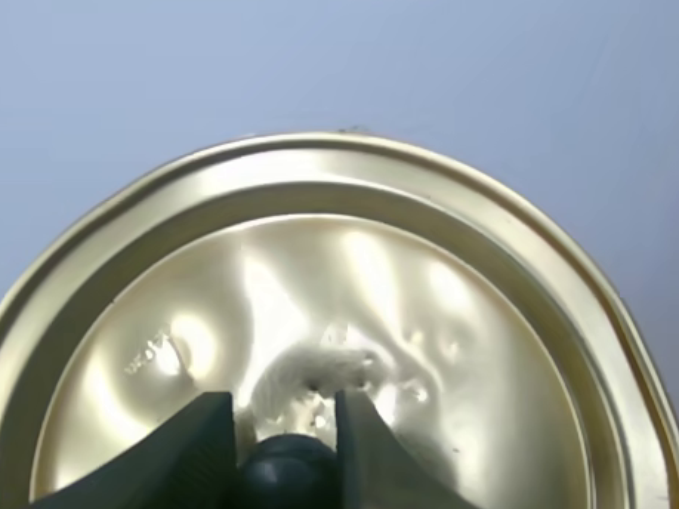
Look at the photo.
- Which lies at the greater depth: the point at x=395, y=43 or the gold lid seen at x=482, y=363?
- The point at x=395, y=43.
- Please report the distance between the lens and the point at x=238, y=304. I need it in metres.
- 0.153 m.
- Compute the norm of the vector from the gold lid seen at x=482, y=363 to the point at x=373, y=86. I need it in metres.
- 0.264 m.
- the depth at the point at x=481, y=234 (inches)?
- 5.7 in.
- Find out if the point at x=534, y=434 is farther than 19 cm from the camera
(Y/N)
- N.
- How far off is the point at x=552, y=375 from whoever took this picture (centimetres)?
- 14.3 cm.
